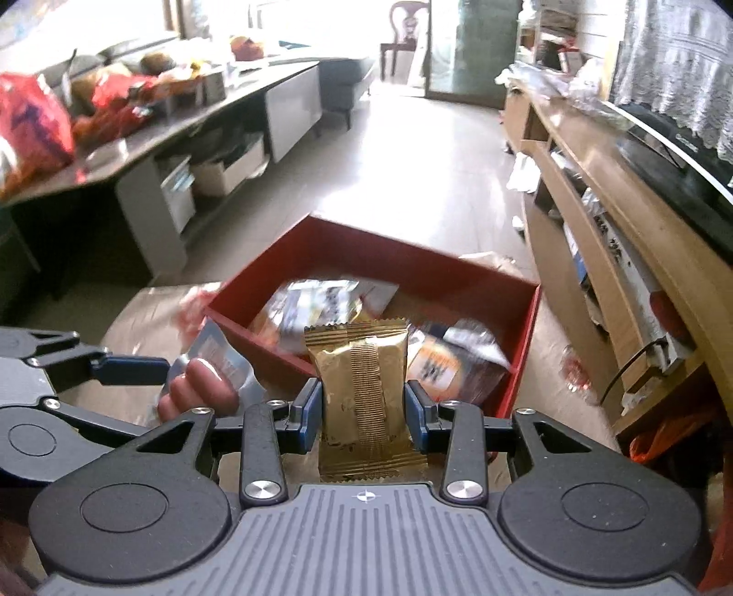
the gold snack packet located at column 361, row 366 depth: 5.4 inches.
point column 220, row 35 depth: 49.9 inches.
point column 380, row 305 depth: 14.3 inches.
